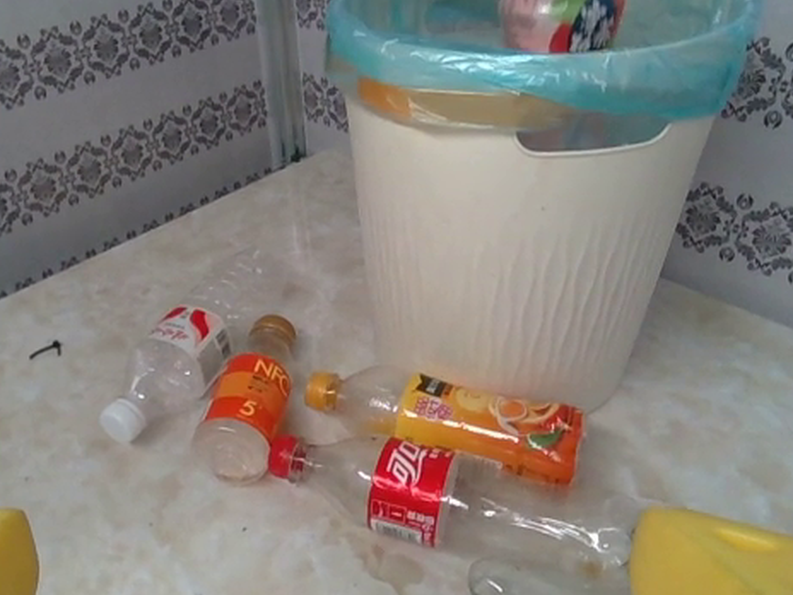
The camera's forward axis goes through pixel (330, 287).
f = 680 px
how far away is the bottle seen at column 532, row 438 from the gripper's fingertips in x, y and z? use metres and camera axes x right, y up, z backward, measuring from the fingertips.
(0.134, -0.065, -0.355)
